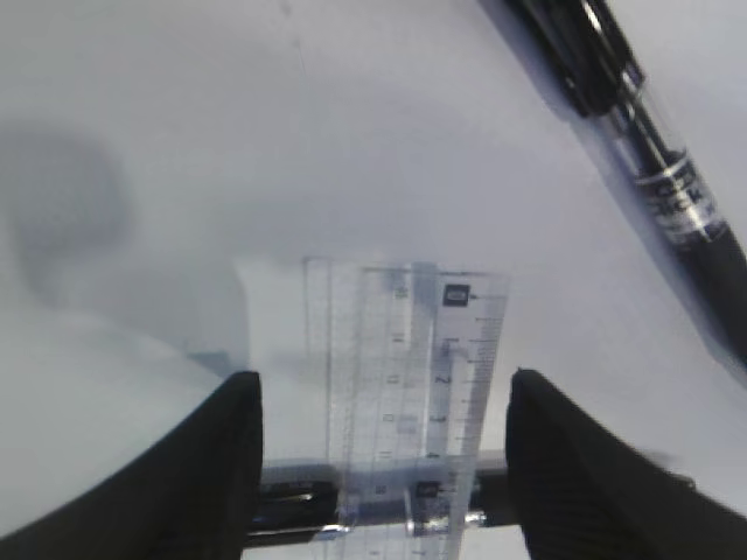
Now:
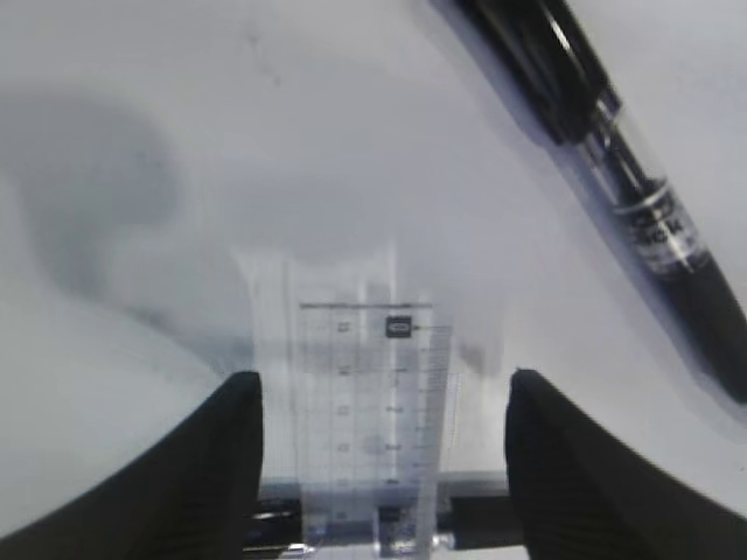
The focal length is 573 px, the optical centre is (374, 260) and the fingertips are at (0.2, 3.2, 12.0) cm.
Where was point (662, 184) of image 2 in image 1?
[682, 156]
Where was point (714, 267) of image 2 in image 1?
[731, 237]
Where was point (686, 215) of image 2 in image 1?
[705, 185]
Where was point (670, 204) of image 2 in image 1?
[691, 174]
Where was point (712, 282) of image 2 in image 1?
[728, 252]
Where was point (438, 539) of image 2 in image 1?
[470, 517]
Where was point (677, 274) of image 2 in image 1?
[695, 243]
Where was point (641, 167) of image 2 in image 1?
[662, 138]
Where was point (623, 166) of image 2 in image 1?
[646, 137]
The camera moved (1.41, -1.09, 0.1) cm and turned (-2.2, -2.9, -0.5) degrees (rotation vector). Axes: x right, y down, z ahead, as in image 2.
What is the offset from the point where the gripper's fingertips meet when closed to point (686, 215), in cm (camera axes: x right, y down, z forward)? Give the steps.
Same point in image 1: (705, 185)
Lens distortion: small
With the camera's turn undone = (705, 185) rotated by (2.2, 2.9, 0.5) degrees = (748, 163)
Disparity in x = 748 - 686 = 62 px
Pixels from centre = 748 - 374 = 374 px
Depth = (focal length · move right - pixels from centre · move ahead) / disparity = (573 · 1.41 - 374 · 0.1) / 62 = (807.93 - 37.4) / 62 = 770.53 / 62 = 12.4 cm
Right of the camera = (x - centre x) · depth / focal length = (686 - 374) · 12.4 / 573 = 6.8 cm
Down from the camera = (y - centre y) · depth / focal length = (215 - 260) · 12.4 / 573 = -1.0 cm
Offset = (right, down, depth) - fingertips = (6.8, -1.0, 12.4) - (0.2, 3.2, 12.0) = (6.6, -4.2, 0.4) cm
Between the fingers? no
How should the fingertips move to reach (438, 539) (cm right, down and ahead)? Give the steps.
Same point in image 1: (470, 517)
Lens distortion: small
With the camera's turn undone = (470, 517) rotated by (2.2, 2.9, 0.5) degrees = (496, 494)
Disparity in x = 496 - 438 = 58 px
Pixels from centre = 496 - 374 = 122 px
Depth = (focal length · move right - pixels from centre · move ahead) / disparity = (573 · 1.41 - 122 · 0.1) / 58 = (807.93 - 12.2) / 58 = 795.73 / 58 = 13.7 cm
Right of the camera = (x - centre x) · depth / focal length = (438 - 374) · 13.7 / 573 = 1.5 cm
Down from the camera = (y - centre y) · depth / focal length = (539 - 260) · 13.7 / 573 = 6.7 cm
Offset = (right, down, depth) - fingertips = (1.5, 6.7, 13.7) - (0.2, 3.2, 12.0) = (1.3, 3.5, 1.7) cm
Between the fingers? no
